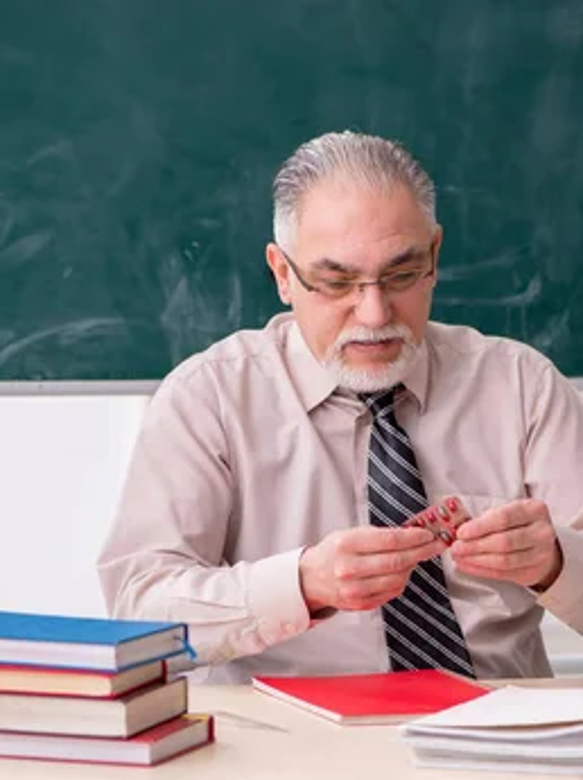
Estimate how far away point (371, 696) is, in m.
2.092
